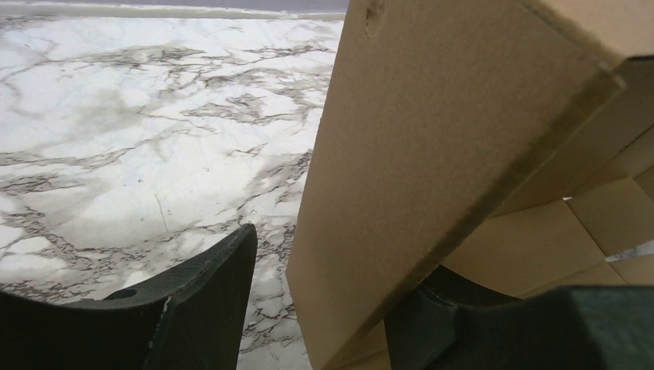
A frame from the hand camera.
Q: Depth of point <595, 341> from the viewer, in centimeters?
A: Depth: 3.2 cm.
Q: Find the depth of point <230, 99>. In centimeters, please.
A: The depth is 29.9 cm.
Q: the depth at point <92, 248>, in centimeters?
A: Estimated at 18.7 cm.
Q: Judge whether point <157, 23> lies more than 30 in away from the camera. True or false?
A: false
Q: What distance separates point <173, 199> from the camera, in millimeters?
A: Point <173, 199> sits about 220 mm away.
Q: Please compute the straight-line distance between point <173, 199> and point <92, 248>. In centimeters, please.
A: Roughly 5.3 cm in a straight line.
